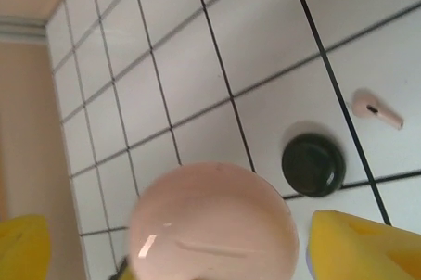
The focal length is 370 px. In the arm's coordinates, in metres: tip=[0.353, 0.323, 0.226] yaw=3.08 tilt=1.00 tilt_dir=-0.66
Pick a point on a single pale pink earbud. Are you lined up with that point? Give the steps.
Single pale pink earbud: pixel (376, 108)
Spot straight below the gripper: (190, 229)
Error right in the image ≈ -0.038 m, ignoring height (the point only appears right of the landing spot because of the viewpoint)
Error up in the image ≈ 0.030 m
Image right, in the arm's axes = (cos(yaw), sin(yaw)) = (cos(3.08), sin(3.08)) = (-0.998, 0.062)
Image up, in the arm's axes = (-sin(yaw), cos(yaw)) = (-0.062, -0.998)
Move = error right × image right + error up × image up = -0.038 × (-0.998, 0.062) + 0.030 × (-0.062, -0.998) = (0.036, -0.032) m
Goal = tip + move = (0.353, 0.323) + (0.036, -0.032) = (0.389, 0.291) m
Length of the move = √(0.036² + (-0.032)²) = 0.048 m
Lined up (within 0.02 m)? 0.048 ≥ 0.02, so no
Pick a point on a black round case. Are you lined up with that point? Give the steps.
Black round case: pixel (313, 164)
Spot straight below the gripper: (190, 229)
Error right in the image ≈ -0.080 m, ignoring height (the point only appears right of the landing spot because of the viewpoint)
Error up in the image ≈ -0.011 m, ignoring height (the point only appears above the landing spot because of the viewpoint)
Image right, in the arm's axes = (cos(yaw), sin(yaw)) = (cos(3.08), sin(3.08)) = (-0.998, 0.062)
Image up, in the arm's axes = (-sin(yaw), cos(yaw)) = (-0.062, -0.998)
Move = error right × image right + error up × image up = -0.080 × (-0.998, 0.062) + (-0.011) × (-0.062, -0.998) = (0.081, 0.006) m
Goal = tip + move = (0.353, 0.323) + (0.081, 0.006) = (0.434, 0.329) m
Length of the move = √(0.081² + 0.006²) = 0.081 m
Lined up (within 0.02 m)? 0.081 ≥ 0.02, so no
